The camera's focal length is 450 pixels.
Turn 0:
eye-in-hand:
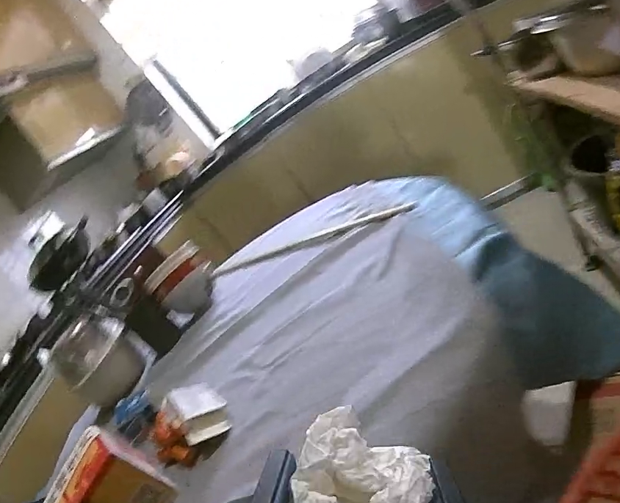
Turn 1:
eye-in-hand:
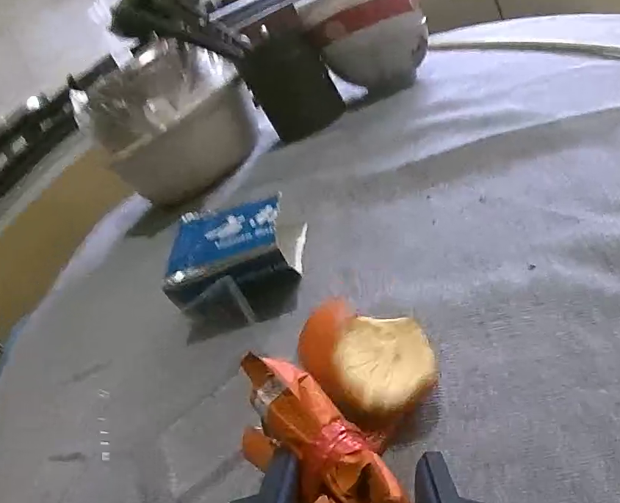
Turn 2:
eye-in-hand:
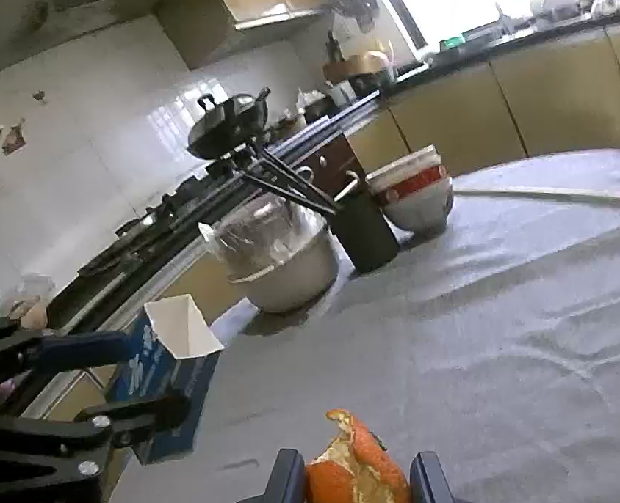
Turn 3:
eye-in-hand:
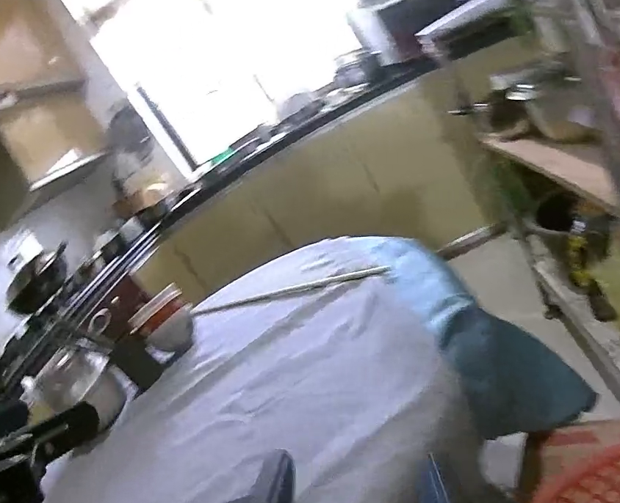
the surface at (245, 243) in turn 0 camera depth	1.9 m
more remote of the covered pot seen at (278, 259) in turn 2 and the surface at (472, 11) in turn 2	The surface at (472, 11) in turn 2
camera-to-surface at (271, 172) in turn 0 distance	1.8 m
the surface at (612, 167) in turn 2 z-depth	0.5 m
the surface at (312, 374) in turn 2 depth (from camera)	0.5 m
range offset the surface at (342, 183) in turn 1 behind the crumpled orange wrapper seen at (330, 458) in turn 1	0.2 m
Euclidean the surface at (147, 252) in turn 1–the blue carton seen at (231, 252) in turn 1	0.2 m
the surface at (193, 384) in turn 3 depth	0.7 m
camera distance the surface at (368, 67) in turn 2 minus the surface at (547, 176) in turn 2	1.3 m
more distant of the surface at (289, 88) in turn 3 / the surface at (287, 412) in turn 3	The surface at (289, 88) in turn 3
